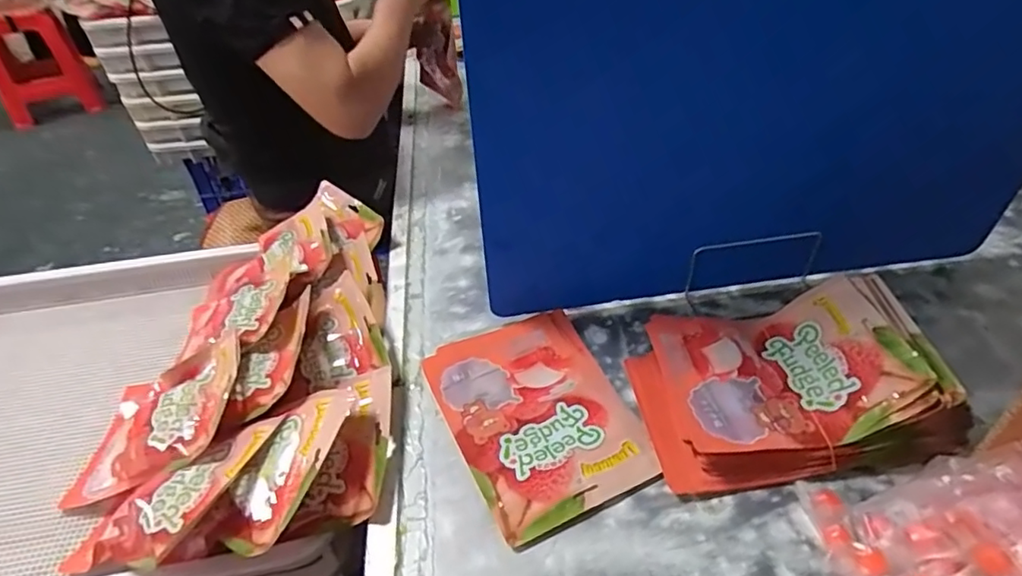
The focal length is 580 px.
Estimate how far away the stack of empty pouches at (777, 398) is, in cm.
54.1
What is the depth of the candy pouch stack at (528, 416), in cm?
57.3
